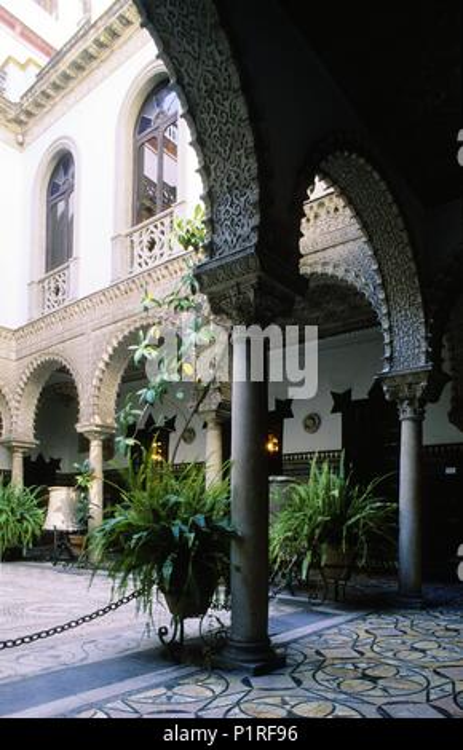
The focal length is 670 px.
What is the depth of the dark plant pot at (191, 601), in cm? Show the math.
Edges: (164, 597), (213, 592)
Actual size ≈ 32.3 cm
Apparent size = sqrt((213 - 164)^2 + (597 - 592)^2) = 49 px
Depth = focal length * actual size / apparent size = 670 * 32.3 / 49 = 441.7 cm
